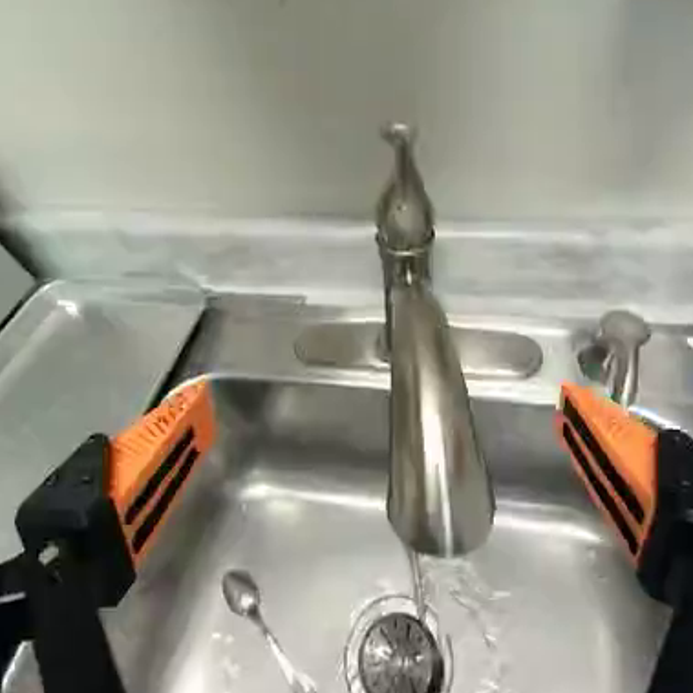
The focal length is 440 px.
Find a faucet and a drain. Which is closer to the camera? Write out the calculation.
Faucet: at (441, 505), depth ≈ 19.3 cm
Drain: at (395, 651), depth ≈ 47.2 cm
Compare the depths: 19.3 < 47.2
Answer: faucet
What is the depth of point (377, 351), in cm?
46.4
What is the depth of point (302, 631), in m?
0.49
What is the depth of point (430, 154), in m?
0.42
